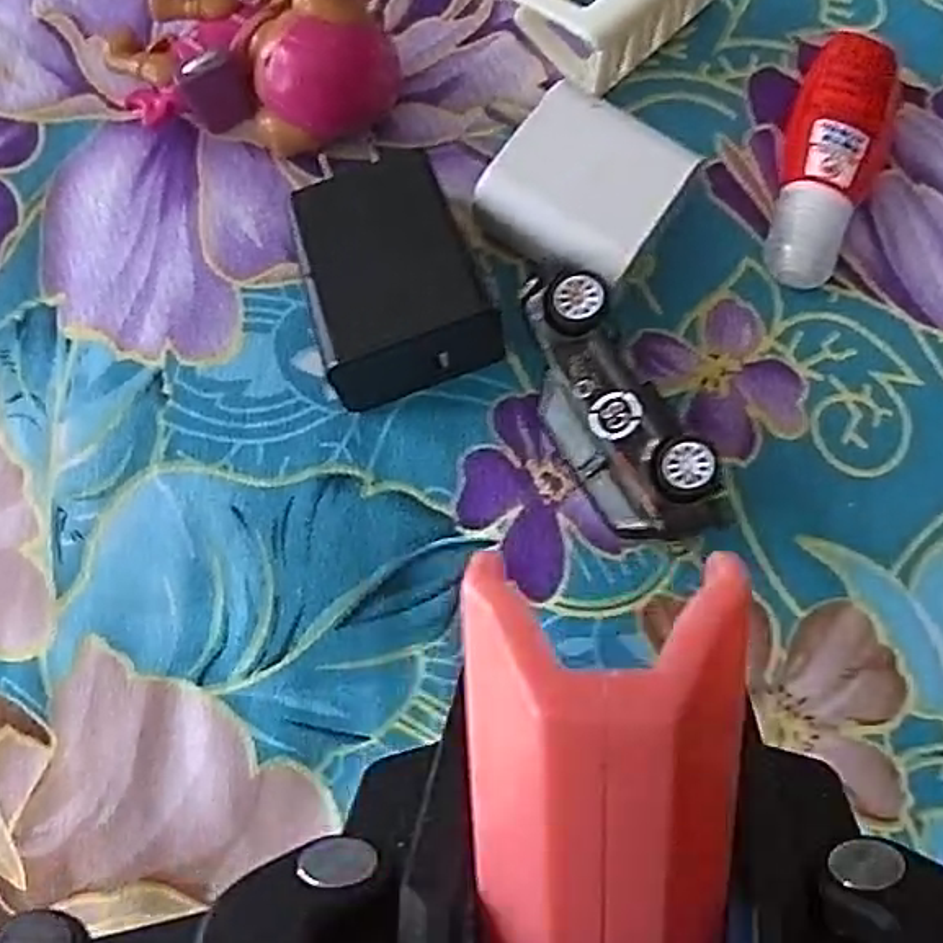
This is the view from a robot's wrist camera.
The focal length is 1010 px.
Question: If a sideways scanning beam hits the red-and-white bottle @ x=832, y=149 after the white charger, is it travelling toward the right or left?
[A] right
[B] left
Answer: [A] right

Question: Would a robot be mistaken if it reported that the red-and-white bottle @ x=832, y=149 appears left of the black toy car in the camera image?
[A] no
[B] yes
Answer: [B] yes

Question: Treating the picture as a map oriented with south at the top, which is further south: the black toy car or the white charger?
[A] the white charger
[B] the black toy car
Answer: [A] the white charger

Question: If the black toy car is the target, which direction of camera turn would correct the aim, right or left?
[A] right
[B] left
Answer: [A] right

